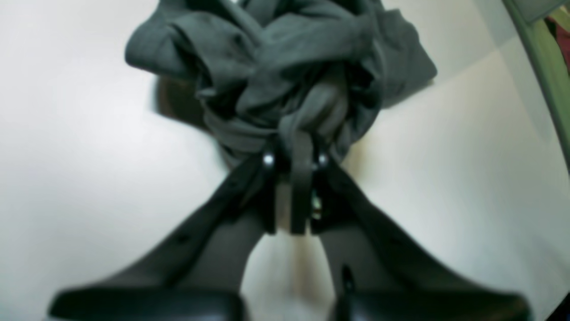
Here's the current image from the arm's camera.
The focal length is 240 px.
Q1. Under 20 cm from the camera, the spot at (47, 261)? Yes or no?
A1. Yes

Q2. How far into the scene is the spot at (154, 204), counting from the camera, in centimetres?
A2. 14.7 cm

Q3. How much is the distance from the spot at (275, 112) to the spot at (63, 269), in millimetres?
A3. 137 mm

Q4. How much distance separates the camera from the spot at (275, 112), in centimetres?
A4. 12.2 cm

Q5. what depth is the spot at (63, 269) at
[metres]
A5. 0.124 m

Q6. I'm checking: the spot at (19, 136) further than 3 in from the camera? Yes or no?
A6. Yes

